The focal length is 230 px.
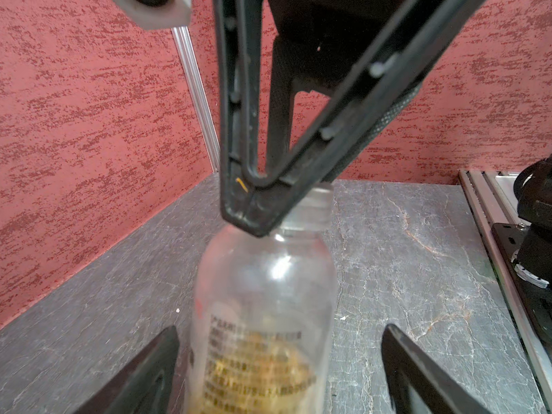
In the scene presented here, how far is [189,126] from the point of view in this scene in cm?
74.5

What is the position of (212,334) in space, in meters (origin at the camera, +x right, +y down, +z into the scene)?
(-0.019, 0.034, 0.068)

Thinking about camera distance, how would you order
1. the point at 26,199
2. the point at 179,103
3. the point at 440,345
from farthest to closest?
1. the point at 179,103
2. the point at 26,199
3. the point at 440,345

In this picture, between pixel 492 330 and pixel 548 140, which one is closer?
pixel 492 330

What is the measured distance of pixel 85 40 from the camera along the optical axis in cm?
47.7

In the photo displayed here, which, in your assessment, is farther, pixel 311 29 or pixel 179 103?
pixel 179 103

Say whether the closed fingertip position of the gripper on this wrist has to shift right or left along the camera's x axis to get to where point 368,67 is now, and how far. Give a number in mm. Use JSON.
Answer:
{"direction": "right", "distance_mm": 19}

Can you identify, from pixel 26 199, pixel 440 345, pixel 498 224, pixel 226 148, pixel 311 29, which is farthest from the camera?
pixel 26 199

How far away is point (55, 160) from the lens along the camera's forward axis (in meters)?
0.455

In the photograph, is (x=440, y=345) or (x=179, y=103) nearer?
(x=440, y=345)

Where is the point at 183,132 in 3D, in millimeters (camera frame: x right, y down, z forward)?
(-286, -213, 722)

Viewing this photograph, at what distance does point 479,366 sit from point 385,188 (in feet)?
1.233

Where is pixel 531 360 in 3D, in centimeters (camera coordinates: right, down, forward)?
(26.7, 14.9, 24.0)

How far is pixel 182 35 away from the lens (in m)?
0.662

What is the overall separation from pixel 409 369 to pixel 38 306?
1.943 feet

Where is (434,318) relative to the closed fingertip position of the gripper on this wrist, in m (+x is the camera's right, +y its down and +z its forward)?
(0.198, 0.080, 0.195)

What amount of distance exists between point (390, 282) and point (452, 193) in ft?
0.955

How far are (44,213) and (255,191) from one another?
1.897 ft

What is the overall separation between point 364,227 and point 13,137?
2.091 feet

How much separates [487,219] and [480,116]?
0.740ft

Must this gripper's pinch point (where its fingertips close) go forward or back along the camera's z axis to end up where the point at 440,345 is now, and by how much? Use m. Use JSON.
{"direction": "forward", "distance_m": 0.170}

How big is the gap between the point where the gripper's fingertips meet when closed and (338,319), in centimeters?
24.7

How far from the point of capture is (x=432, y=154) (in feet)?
1.869

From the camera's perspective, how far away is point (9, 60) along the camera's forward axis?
38.8cm

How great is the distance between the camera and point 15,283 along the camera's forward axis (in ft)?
1.385

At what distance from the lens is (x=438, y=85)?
499 mm

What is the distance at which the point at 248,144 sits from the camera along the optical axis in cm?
6.2
